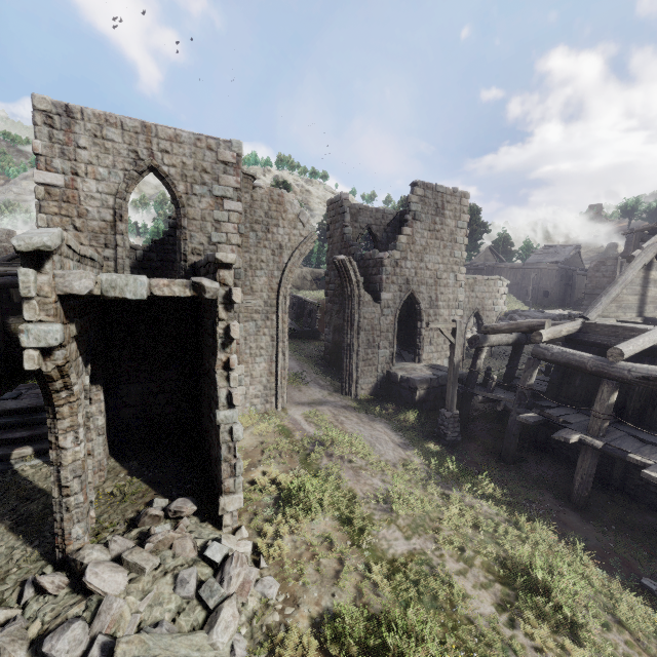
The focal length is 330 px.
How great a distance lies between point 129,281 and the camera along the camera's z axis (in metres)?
6.34

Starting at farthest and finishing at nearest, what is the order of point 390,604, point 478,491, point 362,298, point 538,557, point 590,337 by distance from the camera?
1. point 362,298
2. point 590,337
3. point 478,491
4. point 538,557
5. point 390,604

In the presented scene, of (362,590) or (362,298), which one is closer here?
(362,590)

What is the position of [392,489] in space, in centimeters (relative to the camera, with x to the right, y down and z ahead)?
(182, 456, 933)

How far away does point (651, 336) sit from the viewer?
957 centimetres

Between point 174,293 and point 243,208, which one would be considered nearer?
point 174,293

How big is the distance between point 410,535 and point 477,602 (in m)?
1.84

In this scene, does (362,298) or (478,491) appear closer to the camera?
(478,491)

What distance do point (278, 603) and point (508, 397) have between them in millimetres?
9774

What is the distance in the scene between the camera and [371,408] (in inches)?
603

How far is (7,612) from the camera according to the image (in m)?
5.91

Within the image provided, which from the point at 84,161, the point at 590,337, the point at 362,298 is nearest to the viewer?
the point at 84,161

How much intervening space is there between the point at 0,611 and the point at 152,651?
11.3ft

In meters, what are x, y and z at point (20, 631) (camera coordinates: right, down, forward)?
(-5.22, 5.13, 5.56)

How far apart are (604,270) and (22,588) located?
4726 cm

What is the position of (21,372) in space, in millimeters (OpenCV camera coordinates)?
(-16730, 2374, 17875)

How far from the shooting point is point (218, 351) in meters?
8.06

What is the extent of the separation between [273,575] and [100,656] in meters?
3.05

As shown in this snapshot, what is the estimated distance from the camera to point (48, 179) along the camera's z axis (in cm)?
976

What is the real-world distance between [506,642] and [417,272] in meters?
14.5

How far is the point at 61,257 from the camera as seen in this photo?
19.8ft

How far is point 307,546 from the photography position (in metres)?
7.73

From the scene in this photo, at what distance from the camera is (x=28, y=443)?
10.9m
